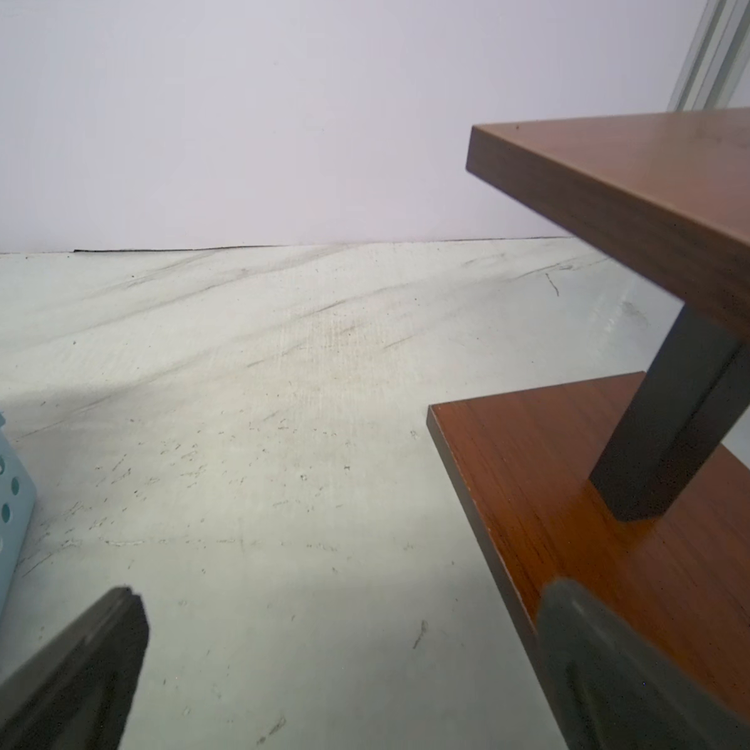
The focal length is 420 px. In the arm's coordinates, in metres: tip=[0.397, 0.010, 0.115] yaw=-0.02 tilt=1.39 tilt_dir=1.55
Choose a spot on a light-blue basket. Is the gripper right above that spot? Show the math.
Light-blue basket: pixel (1, 487)
Spot straight below the gripper: (346, 747)
Offset right in the picture: about -0.161 m
Offset up in the picture: about 0.080 m
Picture right, in the arm's axes = (cos(yaw), sin(yaw)) = (cos(-0.02), sin(-0.02)) = (1.000, -0.020)
Picture up, in the arm's axes = (-sin(yaw), cos(yaw)) = (0.020, 1.000)
Move = offset right * picture right + offset up * picture up = -0.161 * (1.000, -0.020) + 0.080 * (0.020, 1.000) = (-0.159, 0.083) m
New position = tip + move = (0.397, 0.010) + (-0.159, 0.083) = (0.238, 0.093) m
Length of the move = sqrt((-0.159)^2 + 0.083^2) = 0.179 m
Lined up (within 0.02 m)? 0.179 >= 0.02, so no
